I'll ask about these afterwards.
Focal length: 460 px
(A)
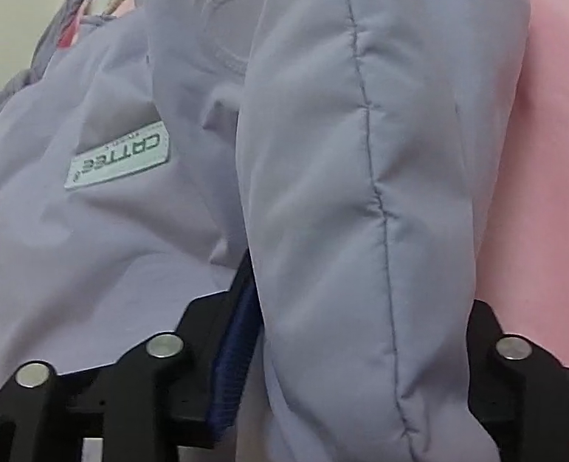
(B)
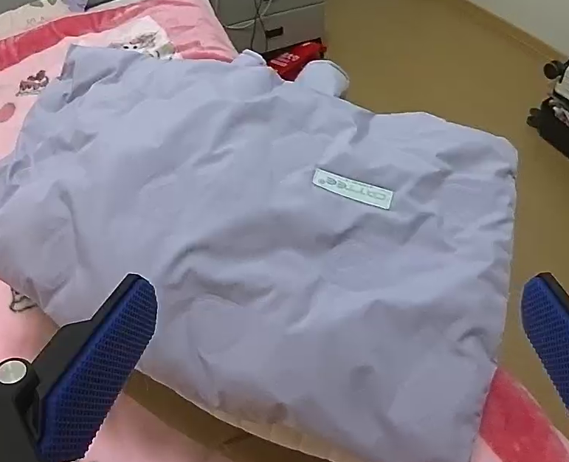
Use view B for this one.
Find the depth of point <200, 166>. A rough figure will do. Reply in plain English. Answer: About 0.32 m from the camera.
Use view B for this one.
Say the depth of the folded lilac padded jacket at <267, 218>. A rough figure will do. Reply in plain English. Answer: Approximately 0.31 m.
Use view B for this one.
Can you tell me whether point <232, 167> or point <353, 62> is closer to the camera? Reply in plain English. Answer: Point <232, 167>.
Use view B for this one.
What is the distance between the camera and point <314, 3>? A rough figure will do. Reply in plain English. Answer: I'd estimate 1.63 m.
